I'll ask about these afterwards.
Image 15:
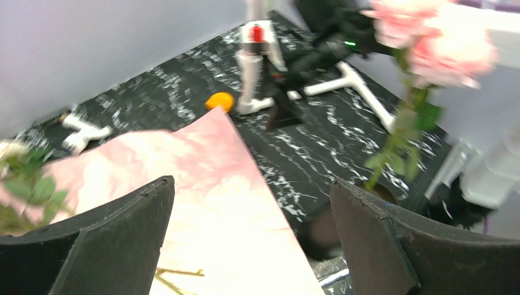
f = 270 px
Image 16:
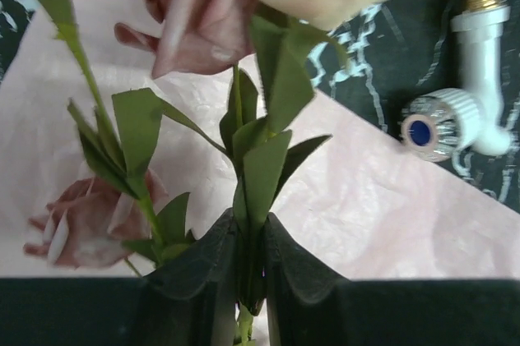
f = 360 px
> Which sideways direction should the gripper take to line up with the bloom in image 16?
Left
